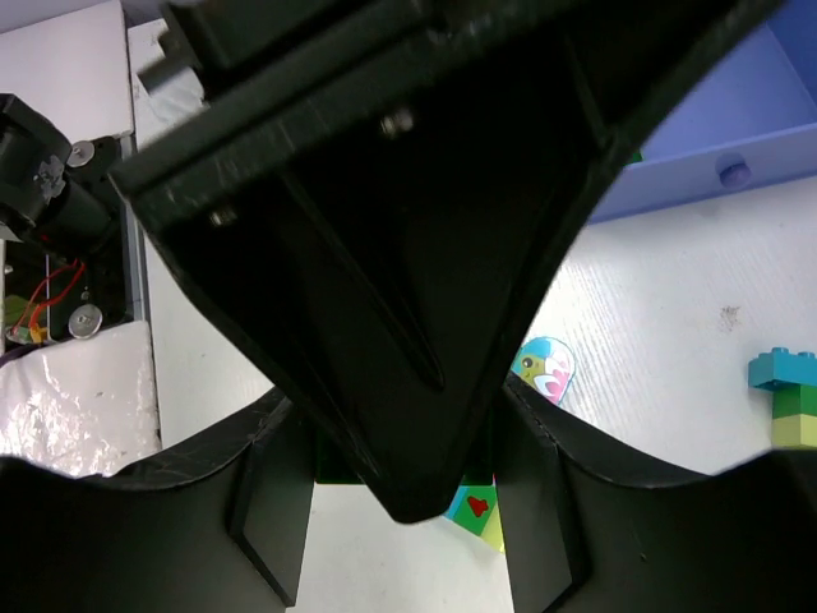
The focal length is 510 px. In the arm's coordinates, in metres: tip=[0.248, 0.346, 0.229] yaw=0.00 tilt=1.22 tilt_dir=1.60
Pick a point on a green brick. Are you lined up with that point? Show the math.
Green brick: at (798, 399)
Where the gripper would land if lowered straight down: (404, 374)
Offset right in the image ≈ 0.233 m
Offset up in the image ≈ 0.024 m (as if seen from straight overhead; perspective puts the point's pixel below the landing spot)
Image right, in the arm's axes = (cos(yaw), sin(yaw)) = (cos(0.00), sin(0.00)) = (1.000, 0.000)
Image up, in the arm's axes = (-sin(yaw), cos(yaw)) = (0.000, 1.000)
Move = offset right × image right + offset up × image up = 0.233 × (1.000, 0.000) + 0.024 × (0.000, 1.000) = (0.233, 0.024) m
Target = tip + move = (0.248, 0.346) + (0.233, 0.024) = (0.481, 0.370) m
Length of the move = √(0.233² + 0.024²) = 0.234 m
Lined up (within 0.02 m)? 0.234 ≥ 0.02, so no
